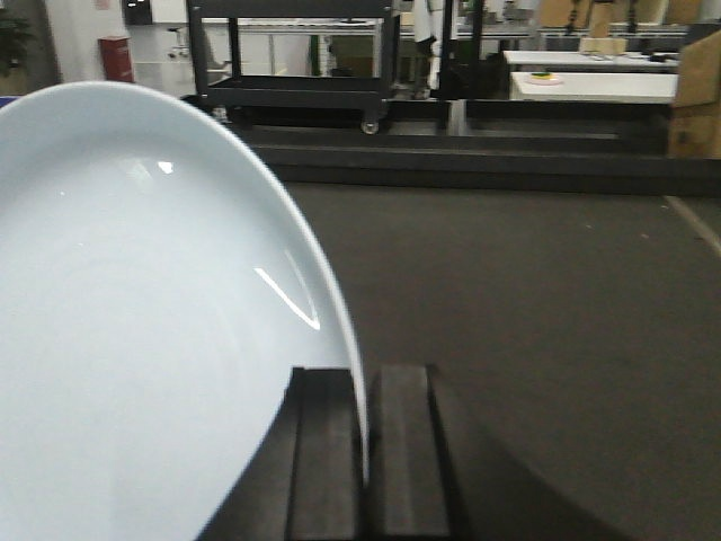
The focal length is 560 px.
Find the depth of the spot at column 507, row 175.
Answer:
I'd estimate 1.137 m.
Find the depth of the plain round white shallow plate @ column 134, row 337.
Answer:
I'd estimate 0.169 m.
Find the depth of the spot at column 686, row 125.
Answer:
I'd estimate 1.280 m.
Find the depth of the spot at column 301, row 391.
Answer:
I'd estimate 0.098 m.
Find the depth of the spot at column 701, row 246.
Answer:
I'd estimate 0.901 m.
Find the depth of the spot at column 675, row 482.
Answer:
I'd estimate 0.490 m.
